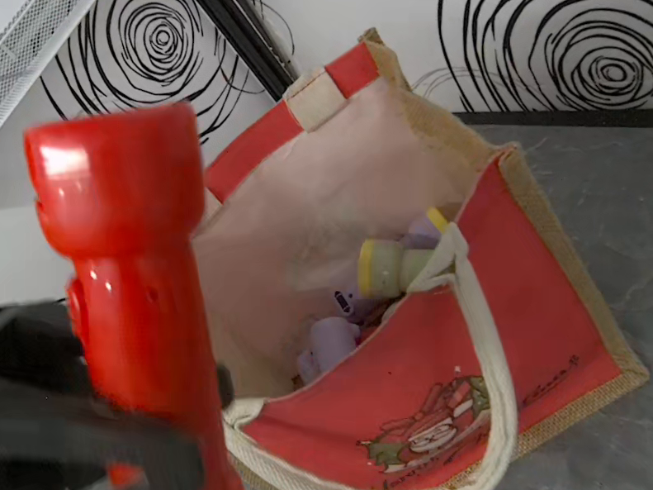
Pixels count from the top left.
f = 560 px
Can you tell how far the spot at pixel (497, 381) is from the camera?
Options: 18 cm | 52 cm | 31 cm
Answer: 31 cm
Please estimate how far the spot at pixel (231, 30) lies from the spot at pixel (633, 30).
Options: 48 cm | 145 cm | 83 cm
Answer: 48 cm
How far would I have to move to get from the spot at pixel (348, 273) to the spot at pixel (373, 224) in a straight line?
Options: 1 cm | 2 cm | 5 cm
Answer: 5 cm
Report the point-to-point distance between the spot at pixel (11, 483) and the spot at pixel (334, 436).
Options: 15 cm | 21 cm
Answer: 21 cm
